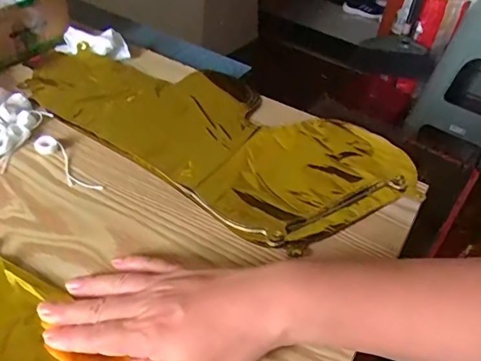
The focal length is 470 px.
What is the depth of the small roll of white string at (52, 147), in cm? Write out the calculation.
Edges: (43, 135), (98, 190)
True span: about 7.3 cm
Apparent span = sqrt((98 - 43)^2 + (190 - 135)^2) = 78 px
Distance from the camera = focal length * true span / apparent span = 470 * 7.3 / 78 = 44.0 cm
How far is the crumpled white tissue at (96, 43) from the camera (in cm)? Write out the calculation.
Edges: (55, 46), (131, 56)
True span: about 9.7 cm
Apparent span = sqrt((131 - 55)^2 + (56 - 46)^2) = 77 px
Distance from the camera = focal length * true span / apparent span = 470 * 9.7 / 77 = 59.2 cm
